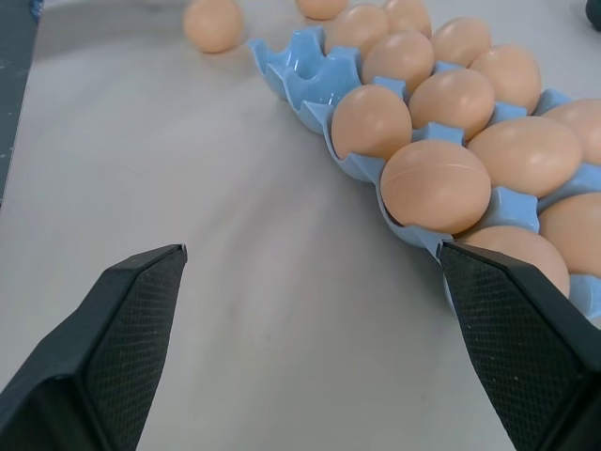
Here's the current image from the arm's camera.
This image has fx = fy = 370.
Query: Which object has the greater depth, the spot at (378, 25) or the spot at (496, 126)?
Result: the spot at (378, 25)
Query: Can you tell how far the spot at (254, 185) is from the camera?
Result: about 20.6cm
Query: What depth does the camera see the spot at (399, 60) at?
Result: about 20.9cm
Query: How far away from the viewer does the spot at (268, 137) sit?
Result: about 23.2cm
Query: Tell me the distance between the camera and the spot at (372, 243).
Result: about 18.3cm
